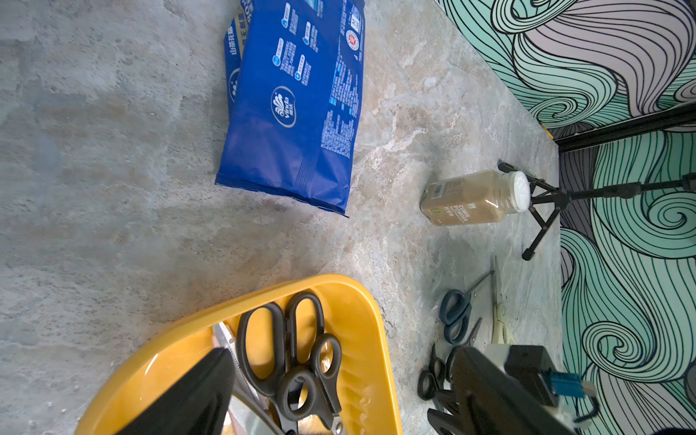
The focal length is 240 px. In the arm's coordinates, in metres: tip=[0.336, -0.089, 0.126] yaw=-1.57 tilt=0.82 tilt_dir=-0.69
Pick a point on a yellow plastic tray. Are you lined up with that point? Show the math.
Yellow plastic tray: at (153, 355)
Where the gripper would land if lowered vertically: (260, 309)
Gap right in the picture: about -0.062 m
Gap up in the picture: about -0.002 m
Picture right, in the arm's axes = (cos(yaw), sin(yaw)) = (cos(-1.57), sin(-1.57)) = (0.001, -1.000)
Picture up, in the arm's axes = (-sin(yaw), cos(yaw)) = (1.000, 0.001)
Move = gap right * picture right + gap up * picture up = -0.062 * (0.001, -1.000) + (-0.002) * (1.000, 0.001) = (-0.002, 0.062) m
Goal = tip + move = (0.336, -0.089) + (-0.002, 0.062) = (0.334, -0.027) m
Distance to move = sqrt((-0.002)^2 + 0.062^2) = 0.062 m
Lined up (within 0.02 m)? 0.062 >= 0.02, so no
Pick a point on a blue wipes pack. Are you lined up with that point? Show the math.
Blue wipes pack: at (293, 42)
Where the gripper would land if lowered vertically: (260, 309)
Gap right in the picture: about 0.006 m
Gap up in the picture: about 0.187 m
Picture right, in the arm's axes = (cos(yaw), sin(yaw)) = (cos(-1.57), sin(-1.57)) = (0.001, -1.000)
Picture up, in the arm's axes = (-sin(yaw), cos(yaw)) = (1.000, 0.001)
Move = gap right * picture right + gap up * picture up = 0.006 * (0.001, -1.000) + 0.187 * (1.000, 0.001) = (0.187, -0.006) m
Goal = tip + move = (0.336, -0.089) + (0.187, -0.006) = (0.523, -0.095) m
Distance to move = sqrt(0.187^2 + (-0.006)^2) = 0.187 m
Lined up (within 0.02 m)? 0.187 >= 0.02, so no
